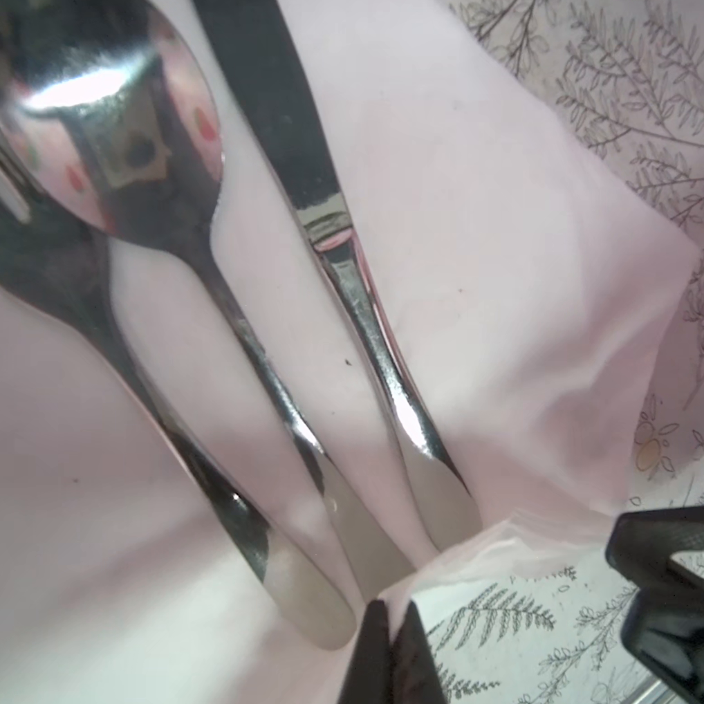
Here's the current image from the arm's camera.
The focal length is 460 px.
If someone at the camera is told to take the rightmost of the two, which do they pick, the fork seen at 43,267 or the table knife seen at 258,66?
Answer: the table knife
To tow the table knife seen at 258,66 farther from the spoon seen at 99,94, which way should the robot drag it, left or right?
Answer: right
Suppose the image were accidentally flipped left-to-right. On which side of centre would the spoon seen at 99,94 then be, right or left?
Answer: right
